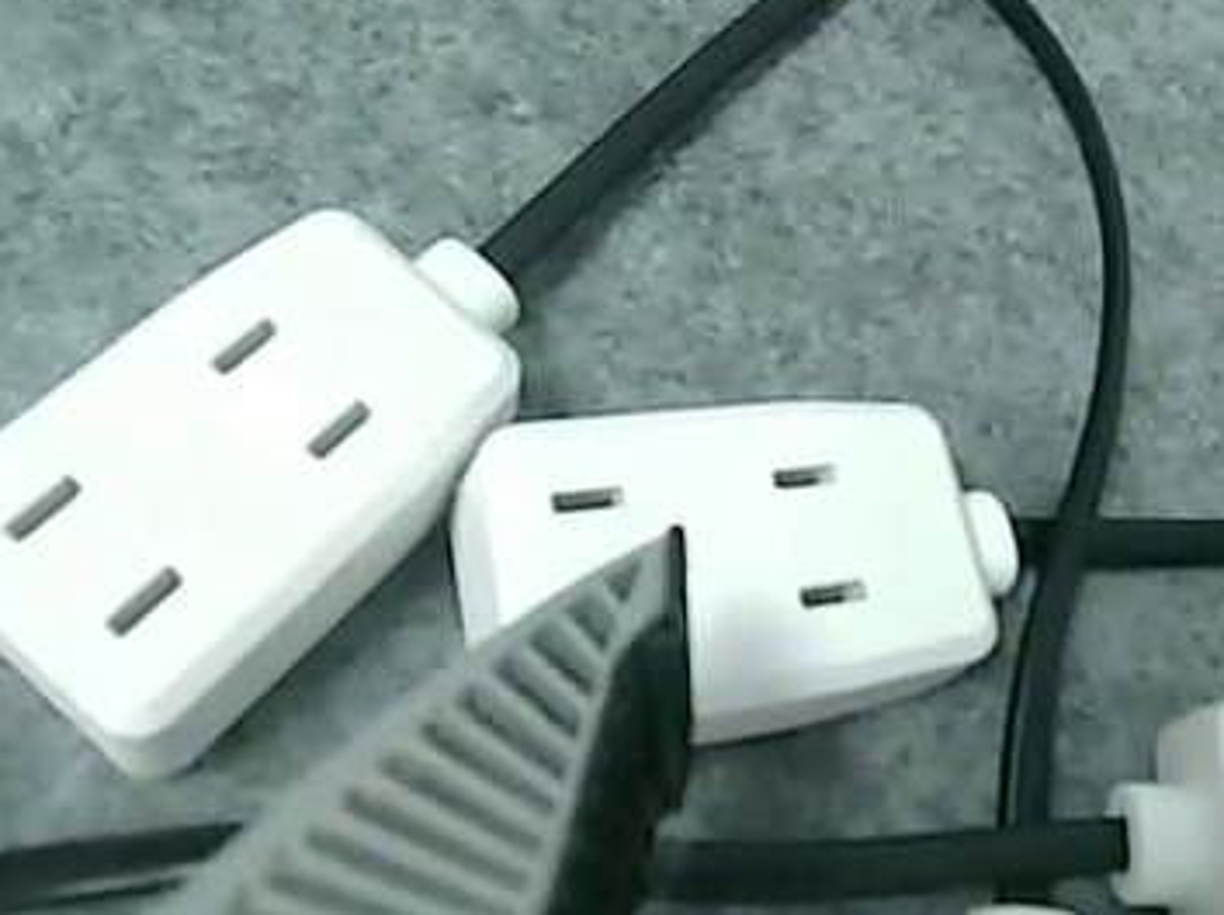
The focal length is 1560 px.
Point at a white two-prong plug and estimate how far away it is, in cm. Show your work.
Position in the image: (178, 518)
Endpoints: (18, 668), (447, 239)
Apparent span = √((447 − 18)² + (668 − 239)²) = 607 px
True span ≈ 5.7 cm
Depth = focal length × true span / apparent span = 1560 × 5.7 / 607 = 14.6 cm
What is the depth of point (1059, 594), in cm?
16.7
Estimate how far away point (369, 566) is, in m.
0.145
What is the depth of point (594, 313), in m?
0.178
